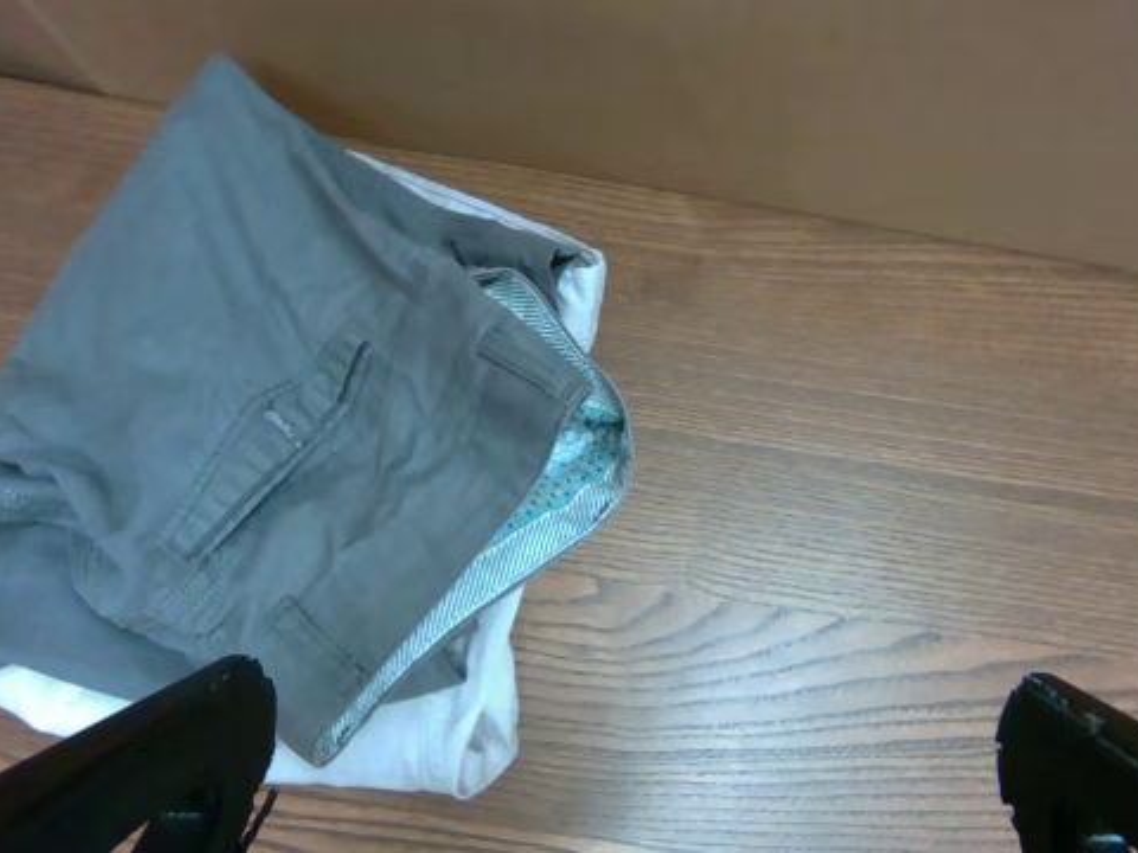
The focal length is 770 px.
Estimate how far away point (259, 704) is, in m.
0.09
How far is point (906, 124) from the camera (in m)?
0.41
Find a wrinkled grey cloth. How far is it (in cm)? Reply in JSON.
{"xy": [231, 477], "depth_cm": 31.5}
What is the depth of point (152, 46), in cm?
43.5
